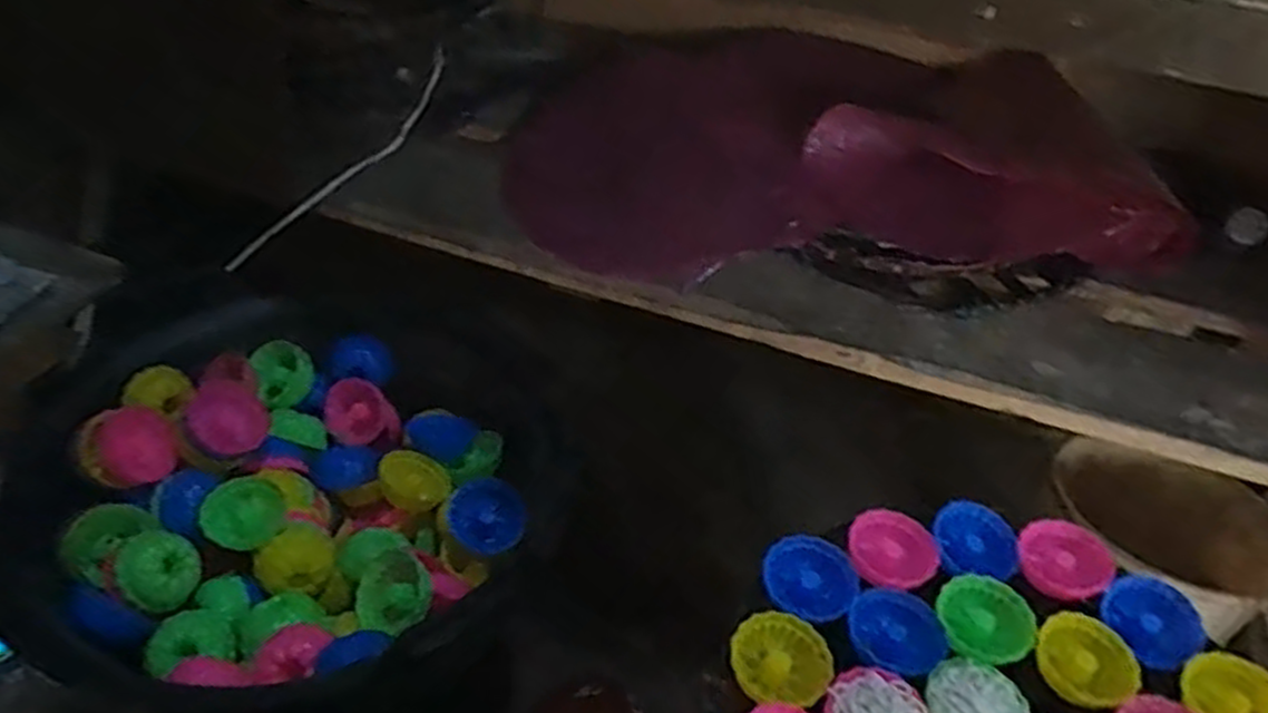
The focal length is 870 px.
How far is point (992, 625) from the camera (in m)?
0.56
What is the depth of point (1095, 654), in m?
0.55
